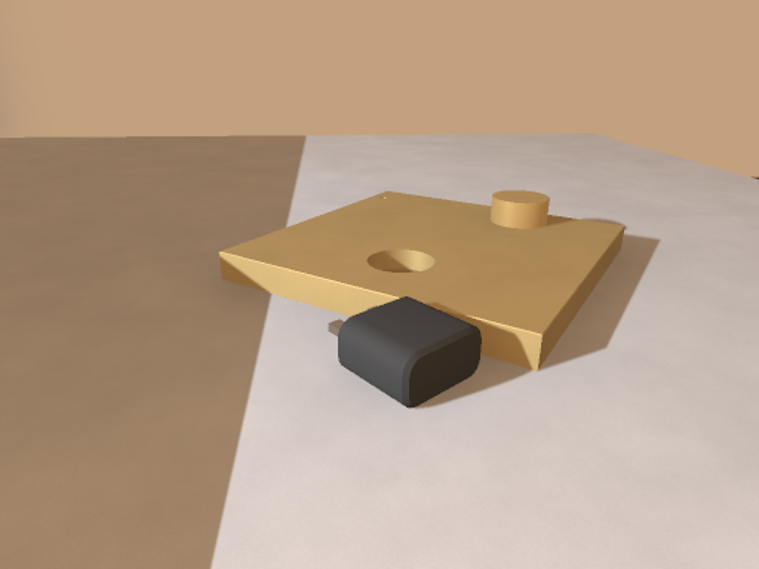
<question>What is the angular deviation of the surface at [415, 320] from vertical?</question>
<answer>90 degrees.</answer>
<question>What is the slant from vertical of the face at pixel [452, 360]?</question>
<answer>0 degrees.</answer>
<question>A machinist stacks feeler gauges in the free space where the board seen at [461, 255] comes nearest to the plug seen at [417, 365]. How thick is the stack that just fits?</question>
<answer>0.4cm.</answer>
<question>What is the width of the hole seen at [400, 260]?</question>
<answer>3.8cm.</answer>
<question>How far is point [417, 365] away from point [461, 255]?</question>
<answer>12.9cm.</answer>
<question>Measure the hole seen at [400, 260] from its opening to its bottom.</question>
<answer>1.2cm.</answer>
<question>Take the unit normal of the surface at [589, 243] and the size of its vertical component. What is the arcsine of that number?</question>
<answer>90 degrees.</answer>
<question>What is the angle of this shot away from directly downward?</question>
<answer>67 degrees.</answer>
